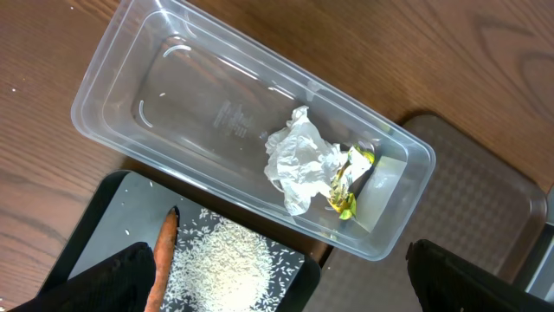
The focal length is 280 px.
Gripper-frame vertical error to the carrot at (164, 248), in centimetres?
16cm down
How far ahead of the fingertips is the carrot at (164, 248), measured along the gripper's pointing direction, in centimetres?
17cm
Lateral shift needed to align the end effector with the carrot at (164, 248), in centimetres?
13cm left
